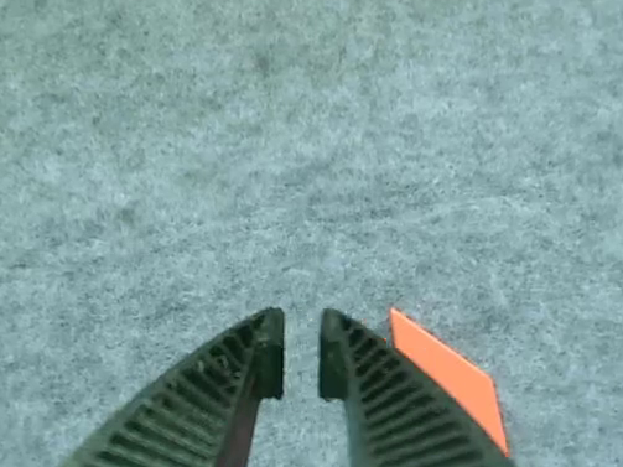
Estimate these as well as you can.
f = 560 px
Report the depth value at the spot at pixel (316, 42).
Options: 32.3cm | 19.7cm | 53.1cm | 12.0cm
19.7cm

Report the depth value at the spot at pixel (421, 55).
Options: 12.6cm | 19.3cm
19.3cm

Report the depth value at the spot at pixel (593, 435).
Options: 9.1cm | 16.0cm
16.0cm

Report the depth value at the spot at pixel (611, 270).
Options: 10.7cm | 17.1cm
17.1cm

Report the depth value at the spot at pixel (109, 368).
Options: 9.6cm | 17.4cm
17.4cm

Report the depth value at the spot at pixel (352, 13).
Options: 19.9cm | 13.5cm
19.9cm

